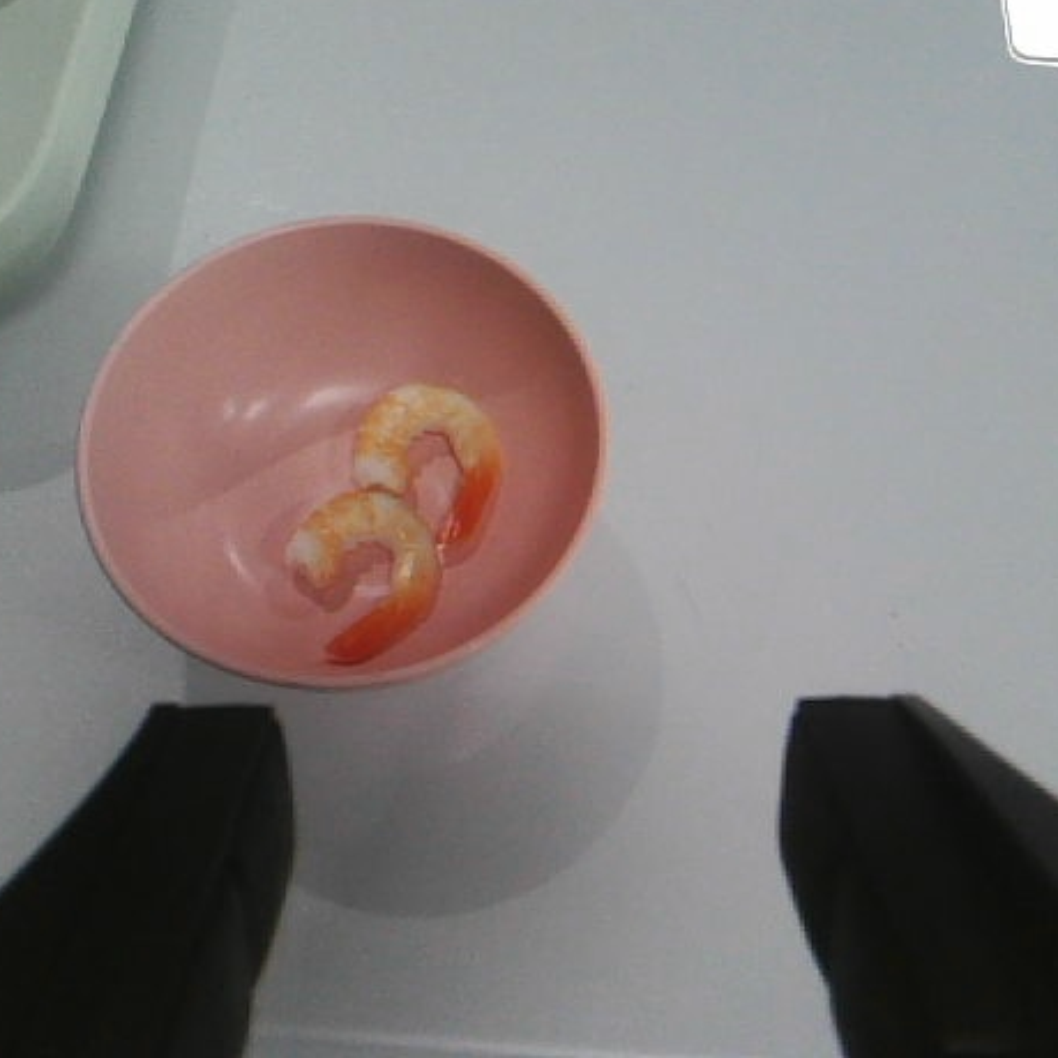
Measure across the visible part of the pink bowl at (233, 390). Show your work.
Physical size ≈ 13.2 cm
Edge pixels: (79, 452), (602, 452)
Apparent size = 602 - 79 = 523 px
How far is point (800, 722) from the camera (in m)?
0.108
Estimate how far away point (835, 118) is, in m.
0.416
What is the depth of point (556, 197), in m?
0.398
